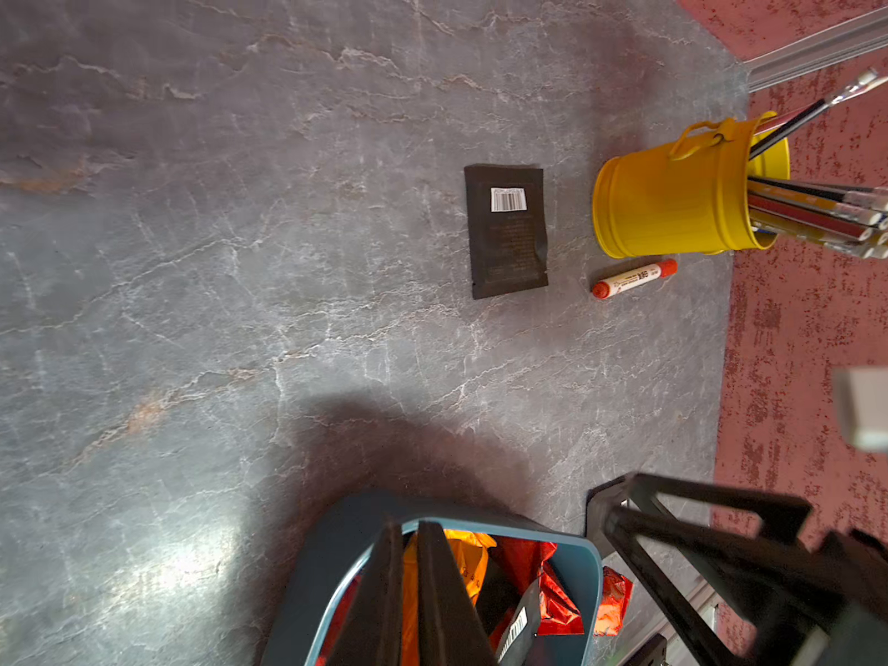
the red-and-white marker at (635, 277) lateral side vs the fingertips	Right
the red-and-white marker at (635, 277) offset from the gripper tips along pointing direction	30 centimeters
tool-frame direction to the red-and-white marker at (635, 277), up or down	Down
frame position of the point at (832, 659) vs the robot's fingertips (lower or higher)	Lower
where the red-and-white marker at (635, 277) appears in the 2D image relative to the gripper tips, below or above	Above
